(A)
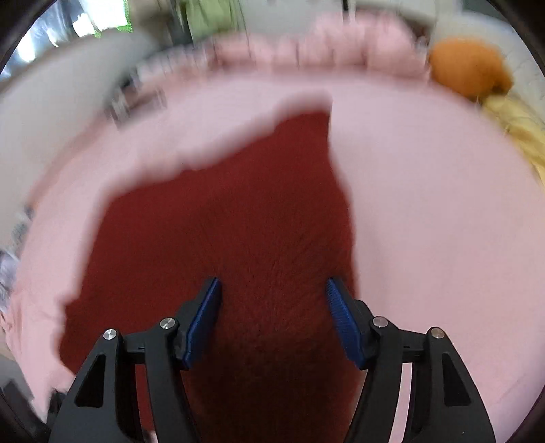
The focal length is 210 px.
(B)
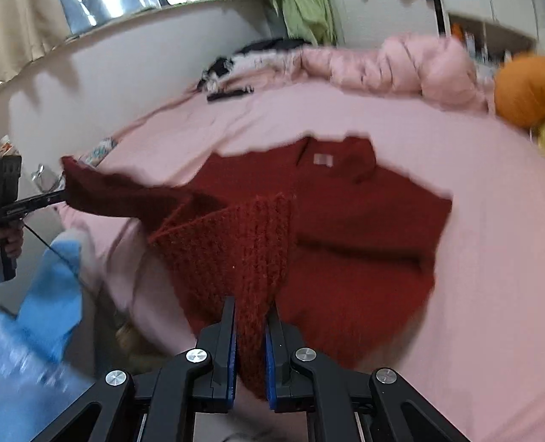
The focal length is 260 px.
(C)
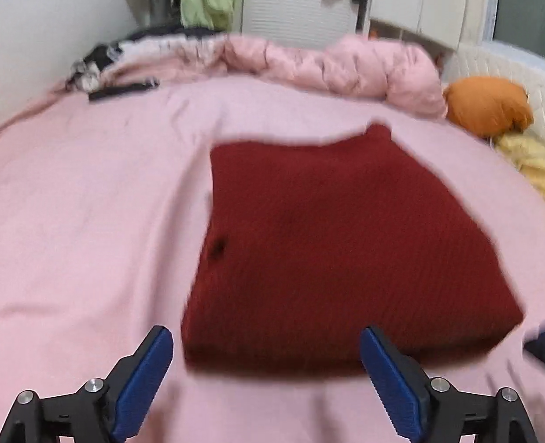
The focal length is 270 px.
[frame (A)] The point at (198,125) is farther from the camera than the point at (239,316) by 0.306 metres.
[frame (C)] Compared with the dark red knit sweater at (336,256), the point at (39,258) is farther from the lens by 0.030 metres.
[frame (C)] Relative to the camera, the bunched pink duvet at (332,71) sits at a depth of 0.743 metres.
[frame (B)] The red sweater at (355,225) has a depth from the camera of 0.348 metres.
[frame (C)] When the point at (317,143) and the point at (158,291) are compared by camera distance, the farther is the point at (317,143).
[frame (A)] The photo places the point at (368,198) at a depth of 0.219 metres.
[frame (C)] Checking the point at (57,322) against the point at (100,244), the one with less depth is the point at (57,322).
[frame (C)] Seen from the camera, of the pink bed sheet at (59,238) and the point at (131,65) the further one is the point at (131,65).
